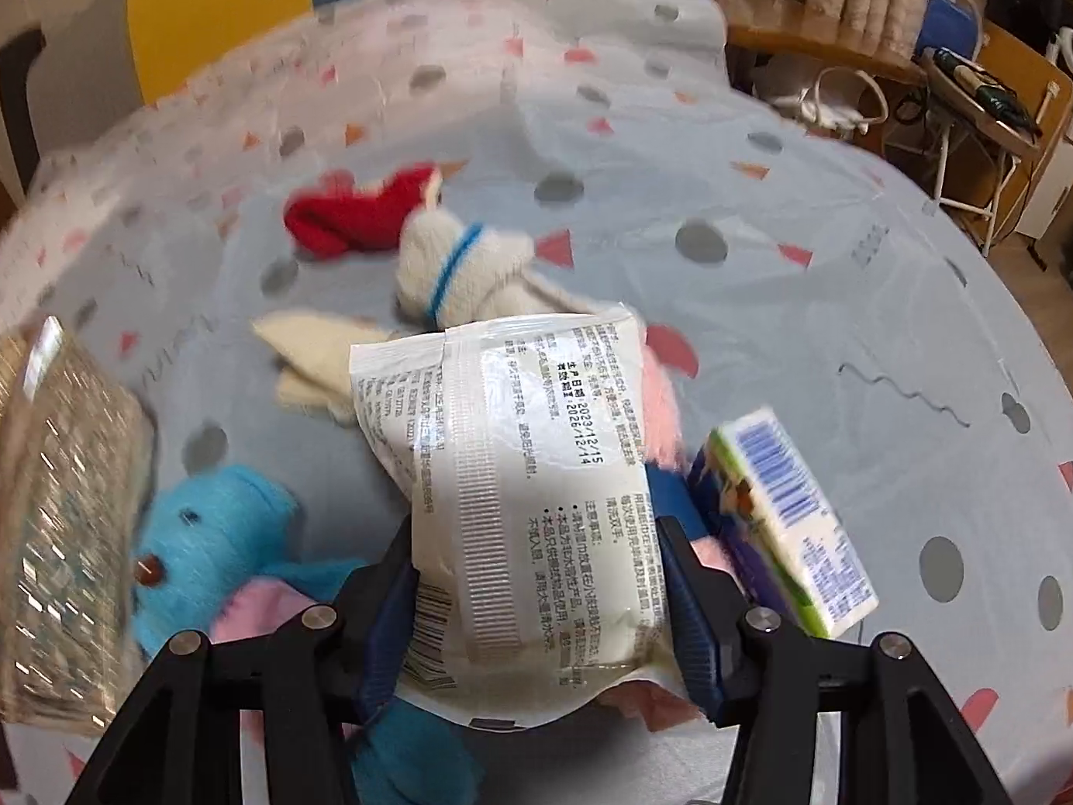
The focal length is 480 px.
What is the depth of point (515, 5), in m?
0.437
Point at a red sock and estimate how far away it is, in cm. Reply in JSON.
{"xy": [353, 217], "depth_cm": 22.9}
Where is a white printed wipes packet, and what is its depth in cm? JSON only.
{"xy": [527, 477], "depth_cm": 10.0}
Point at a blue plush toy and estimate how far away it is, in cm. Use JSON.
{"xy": [217, 531], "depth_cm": 12.2}
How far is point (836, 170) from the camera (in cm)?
29.5
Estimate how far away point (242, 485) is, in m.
0.141
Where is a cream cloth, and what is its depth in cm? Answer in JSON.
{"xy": [310, 353], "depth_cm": 18.2}
